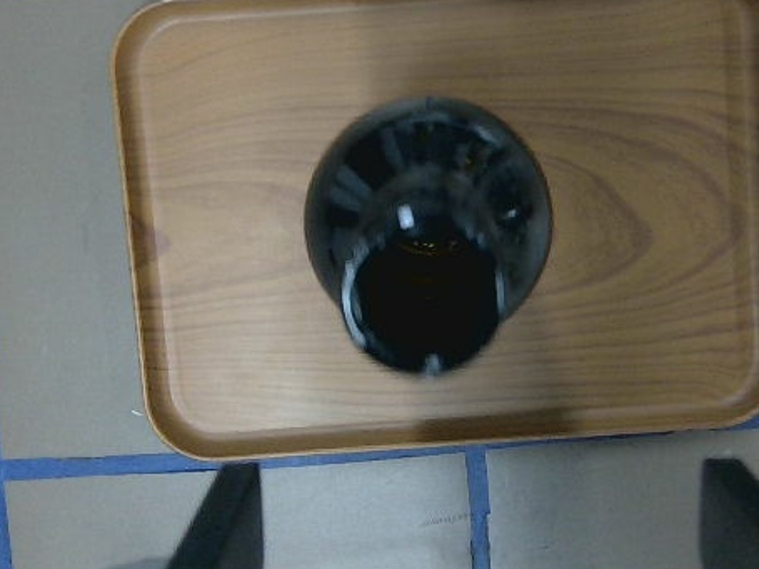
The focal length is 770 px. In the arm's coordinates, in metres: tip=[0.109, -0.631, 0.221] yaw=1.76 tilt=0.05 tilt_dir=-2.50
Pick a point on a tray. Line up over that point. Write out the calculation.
Tray: at (629, 70)
Going straight down, the gripper lands at: (452, 296)
Gap right in the image ≈ 0.085 m
Gap up in the image ≈ 0.109 m
Image right, in the arm's axes = (cos(yaw), sin(yaw)) = (cos(1.76), sin(1.76)) = (-0.188, 0.982)
Image up, in the arm's axes = (-sin(yaw), cos(yaw)) = (-0.982, -0.188)
Move = gap right × image right + gap up × image up = 0.085 × (-0.188, 0.982) + 0.109 × (-0.982, -0.188) = (-0.123, 0.063) m
Goal = tip + move = (0.109, -0.631) + (-0.123, 0.063) = (-0.014, -0.568) m
Length of the move = √((-0.123)² + 0.063²) = 0.138 m
Lined up before the move (within 0.02 m)? 0.138 ≥ 0.02, so no
